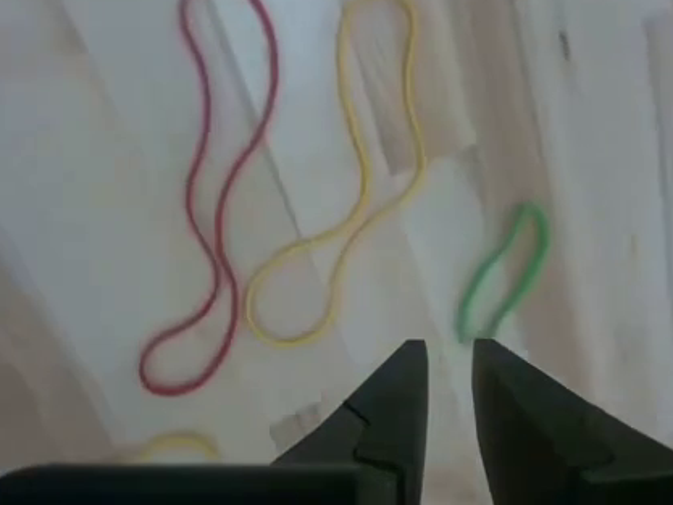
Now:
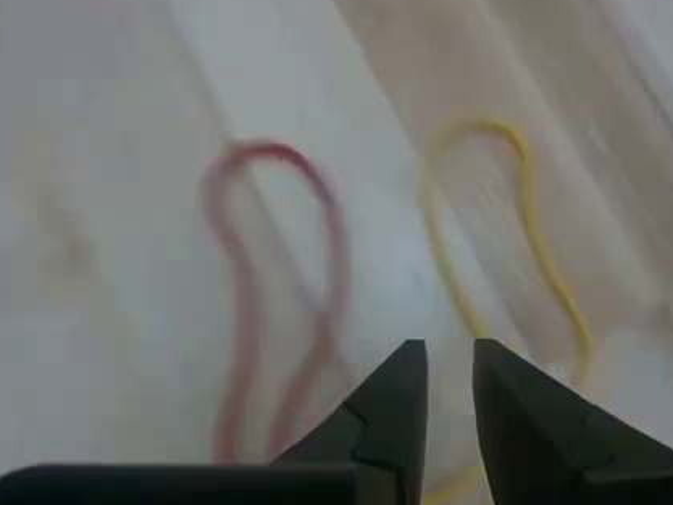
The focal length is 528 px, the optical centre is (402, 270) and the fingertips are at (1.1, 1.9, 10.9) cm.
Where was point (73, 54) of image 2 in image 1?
out of view
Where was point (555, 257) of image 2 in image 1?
[417, 102]
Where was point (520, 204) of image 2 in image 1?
[402, 61]
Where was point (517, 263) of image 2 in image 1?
[391, 103]
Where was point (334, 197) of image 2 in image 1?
[274, 30]
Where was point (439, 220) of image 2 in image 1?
[345, 60]
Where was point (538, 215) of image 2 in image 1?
[412, 71]
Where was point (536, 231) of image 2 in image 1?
[409, 83]
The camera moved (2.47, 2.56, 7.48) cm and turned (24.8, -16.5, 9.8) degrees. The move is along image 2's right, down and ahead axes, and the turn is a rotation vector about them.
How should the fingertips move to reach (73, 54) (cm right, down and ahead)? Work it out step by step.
Same point in image 1: out of view, so can't triangulate
Depth by eye ≈ 14.1 cm
Right of the camera ≈ -8.9 cm
Down from the camera ≈ -5.9 cm
Offset = (right, down, depth) - fingertips = (-8.9, -5.9, 14.1) - (1.1, 1.9, 10.9) = (-10.0, -7.8, 3.2) cm
Between the fingers? no
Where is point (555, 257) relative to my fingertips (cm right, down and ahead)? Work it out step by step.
Same point in image 1: (417, 102)
Lens distortion: small
Corrected for the turn = (417, 102) rotated by (-24.8, 16.5, -9.8) degrees = (563, 321)
Shift in y = 321 - 257 = 64 px
Pixels from centre = 321 - 270 = 51 px
Depth = (focal length * move down - pixels from centre * move ahead) / shift = (528 * 2.56 - 51 * 7.48) / 64 = (1351.68 - 381.48) / 64 = 970.2 / 64 = 15.2 cm
Right of the camera = (x - centre x) * depth / focal length = (555 - 402) * 15.2 / 528 = 4.4 cm
Down from the camera = (y - centre y) * depth / focal length = (257 - 270) * 15.2 / 528 = -0.4 cm
Offset = (right, down, depth) - fingertips = (4.4, -0.4, 15.2) - (1.1, 1.9, 10.9) = (3.3, -2.3, 4.3) cm
Between the fingers? no
